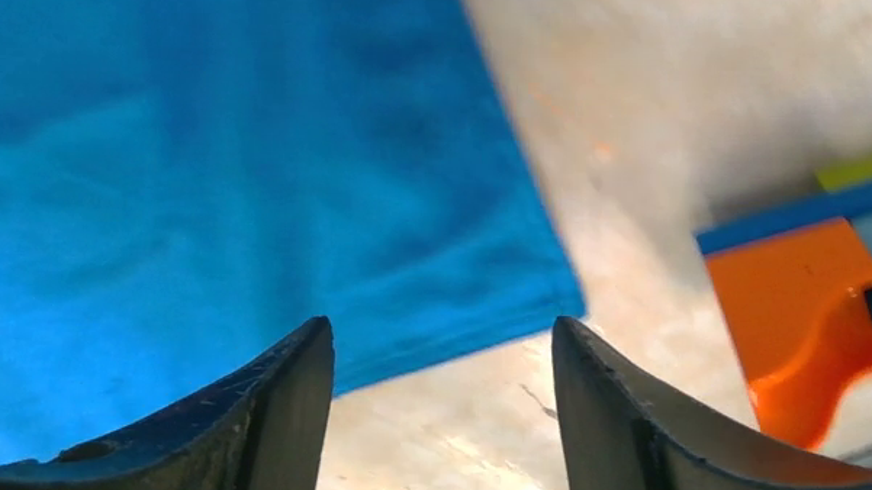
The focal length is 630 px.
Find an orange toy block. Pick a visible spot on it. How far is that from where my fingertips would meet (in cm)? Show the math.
Where the fingertips would meet: at (442, 324), depth ≈ 14.9 cm
Orange toy block: at (794, 280), depth ≈ 13.3 cm
Forward = object depth − fingertip depth = 13.3 − 14.9 = -1.6 cm
Right of the fingertips ≈ 7.6 cm
Down from the fingertips ≈ -1.1 cm
Straight-line distance = √(forward² + right² + down²) = √((-1.6)² + 7.6² + (-1.1)²) = 7.8 cm
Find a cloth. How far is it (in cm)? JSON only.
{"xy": [183, 154], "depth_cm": 16.7}
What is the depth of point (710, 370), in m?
0.201
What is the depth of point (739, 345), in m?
0.132
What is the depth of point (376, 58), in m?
0.147
